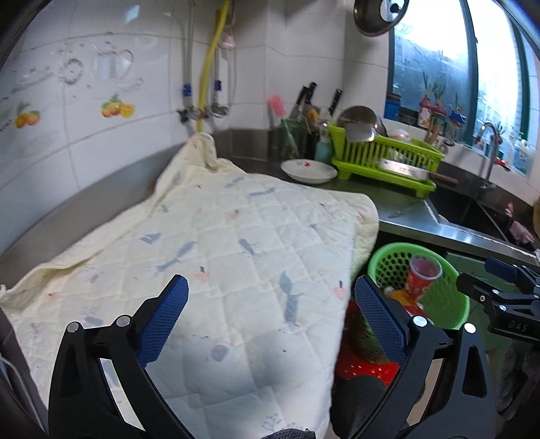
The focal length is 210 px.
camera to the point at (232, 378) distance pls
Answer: Somewhere near 17.8 cm.
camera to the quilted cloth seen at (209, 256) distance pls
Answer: Somewhere near 34.4 cm.
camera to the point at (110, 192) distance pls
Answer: Somewhere near 37.7 cm.
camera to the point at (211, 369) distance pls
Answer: Somewhere near 18.3 cm.
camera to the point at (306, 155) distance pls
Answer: Somewhere near 86.6 cm.
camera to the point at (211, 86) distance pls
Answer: Somewhere near 59.5 cm.
